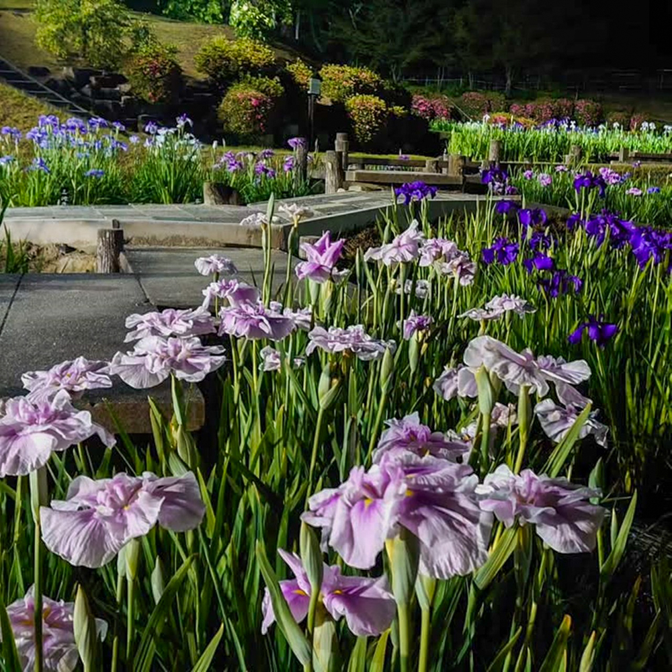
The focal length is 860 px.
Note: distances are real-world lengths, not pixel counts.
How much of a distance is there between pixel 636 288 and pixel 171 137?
5.58m

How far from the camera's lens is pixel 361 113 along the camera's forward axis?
17.3 meters

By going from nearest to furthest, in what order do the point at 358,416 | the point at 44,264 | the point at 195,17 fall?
1. the point at 358,416
2. the point at 44,264
3. the point at 195,17

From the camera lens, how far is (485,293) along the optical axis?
114 inches

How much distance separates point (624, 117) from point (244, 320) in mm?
24452

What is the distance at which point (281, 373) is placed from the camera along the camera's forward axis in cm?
161

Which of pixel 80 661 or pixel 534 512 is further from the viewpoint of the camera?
pixel 80 661

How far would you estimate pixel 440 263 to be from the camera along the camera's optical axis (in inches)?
78.2

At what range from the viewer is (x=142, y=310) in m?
2.71

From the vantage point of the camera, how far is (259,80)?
16688 millimetres

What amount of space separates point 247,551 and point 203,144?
1424cm

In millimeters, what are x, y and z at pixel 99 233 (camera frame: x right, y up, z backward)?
(-1122, 486, -4070)

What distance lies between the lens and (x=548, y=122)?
14.1 metres

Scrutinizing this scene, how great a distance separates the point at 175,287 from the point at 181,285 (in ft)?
0.17

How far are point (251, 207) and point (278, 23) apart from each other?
25.8 meters

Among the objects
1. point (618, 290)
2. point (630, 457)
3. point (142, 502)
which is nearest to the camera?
point (142, 502)

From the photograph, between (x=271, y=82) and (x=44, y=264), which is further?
(x=271, y=82)

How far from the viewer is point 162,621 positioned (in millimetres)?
896

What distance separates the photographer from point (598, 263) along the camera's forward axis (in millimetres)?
3389

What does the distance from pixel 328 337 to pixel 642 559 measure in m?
0.65

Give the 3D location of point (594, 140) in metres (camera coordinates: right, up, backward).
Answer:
(4.22, 3.20, -14.05)

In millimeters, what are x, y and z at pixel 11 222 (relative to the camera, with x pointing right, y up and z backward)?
(-1774, 618, -4691)

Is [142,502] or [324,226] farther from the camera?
[324,226]
